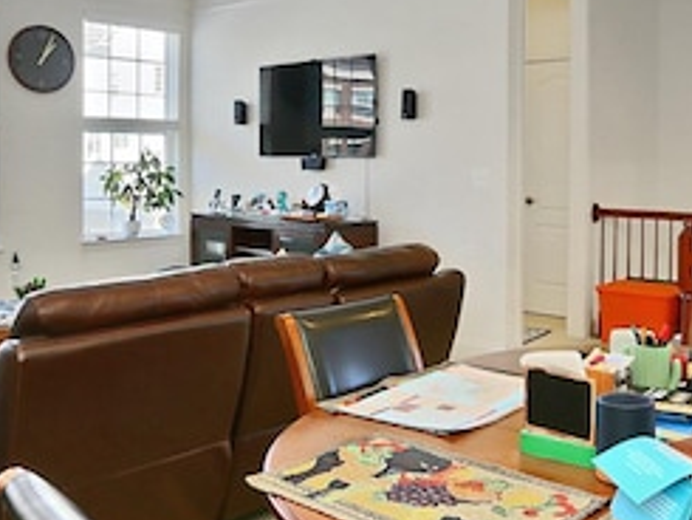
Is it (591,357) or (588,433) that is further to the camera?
(591,357)

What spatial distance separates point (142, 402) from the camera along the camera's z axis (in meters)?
2.49

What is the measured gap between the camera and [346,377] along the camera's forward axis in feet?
6.71

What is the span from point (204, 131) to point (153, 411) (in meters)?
5.13

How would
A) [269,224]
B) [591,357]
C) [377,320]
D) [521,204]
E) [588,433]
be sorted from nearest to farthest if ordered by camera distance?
1. [588,433]
2. [591,357]
3. [377,320]
4. [521,204]
5. [269,224]

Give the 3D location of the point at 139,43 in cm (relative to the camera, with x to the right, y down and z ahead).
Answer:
(-172, -183, 723)

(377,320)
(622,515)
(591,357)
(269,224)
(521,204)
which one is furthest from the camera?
(269,224)

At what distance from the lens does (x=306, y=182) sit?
6.59 metres

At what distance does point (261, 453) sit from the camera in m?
2.96

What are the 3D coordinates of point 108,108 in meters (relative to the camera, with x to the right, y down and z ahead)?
(-1.92, -1.24, 7.04)

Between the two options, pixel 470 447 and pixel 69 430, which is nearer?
pixel 470 447

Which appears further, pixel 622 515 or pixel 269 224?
pixel 269 224

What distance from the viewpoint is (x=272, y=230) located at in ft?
20.7

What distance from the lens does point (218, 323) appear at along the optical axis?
8.58ft

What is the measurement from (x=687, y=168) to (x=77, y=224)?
476 cm

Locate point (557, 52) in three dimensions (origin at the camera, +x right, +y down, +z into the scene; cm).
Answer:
(167, -163, 657)

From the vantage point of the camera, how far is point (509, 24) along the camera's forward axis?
5.12 m

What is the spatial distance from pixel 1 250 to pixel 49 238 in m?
0.37

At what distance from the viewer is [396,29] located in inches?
227

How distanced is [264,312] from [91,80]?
15.7 feet

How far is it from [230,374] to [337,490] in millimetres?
1367

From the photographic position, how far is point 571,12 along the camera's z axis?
592 cm

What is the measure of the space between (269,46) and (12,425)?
4.94m
